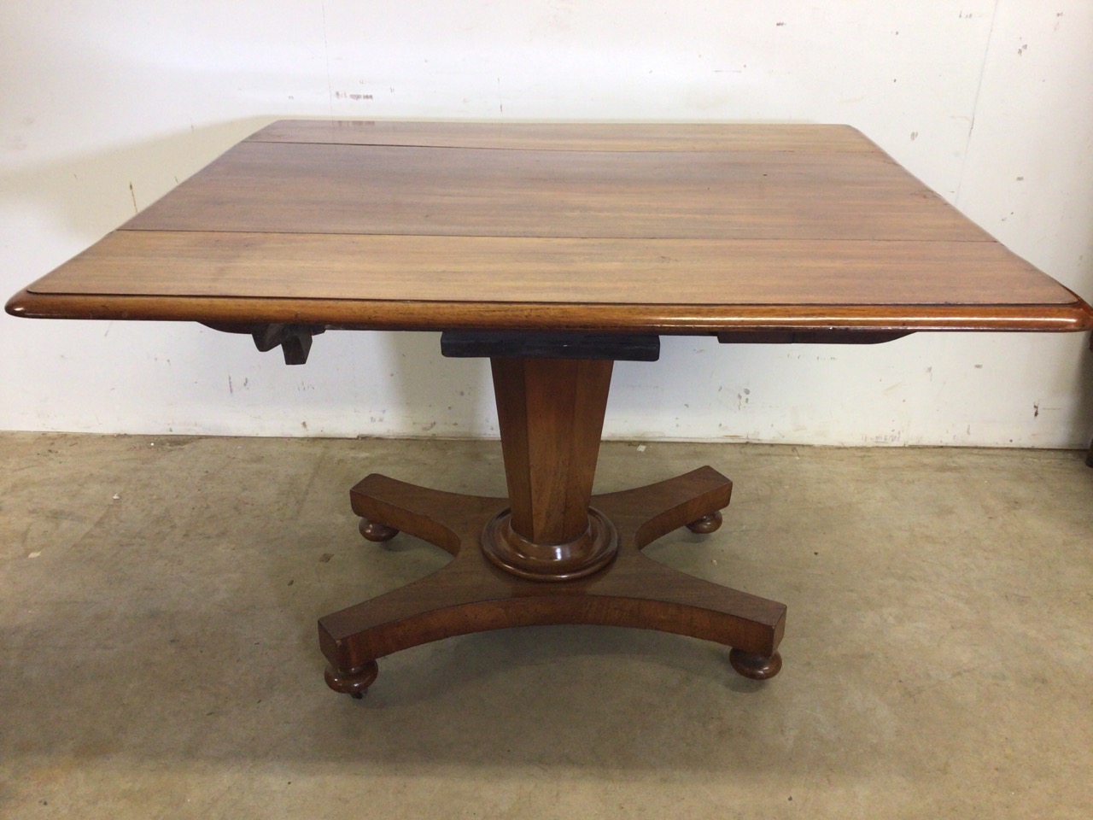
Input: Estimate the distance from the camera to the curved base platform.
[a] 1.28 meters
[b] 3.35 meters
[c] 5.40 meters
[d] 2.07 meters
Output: [d] 2.07 meters
